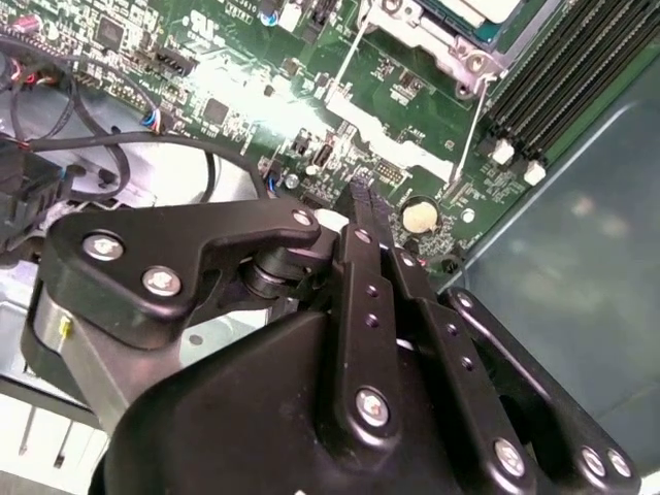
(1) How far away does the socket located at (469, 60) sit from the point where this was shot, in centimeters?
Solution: 18.2 centimeters.
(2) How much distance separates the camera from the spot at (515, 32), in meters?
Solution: 0.179 meters.
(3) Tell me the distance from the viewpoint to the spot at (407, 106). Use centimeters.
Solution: Depth: 20.2 centimeters.
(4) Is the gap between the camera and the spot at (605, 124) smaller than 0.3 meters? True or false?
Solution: True.
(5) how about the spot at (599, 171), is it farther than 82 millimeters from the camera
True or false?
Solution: True.
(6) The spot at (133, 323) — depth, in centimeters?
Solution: Somewhere near 6.6 centimeters.
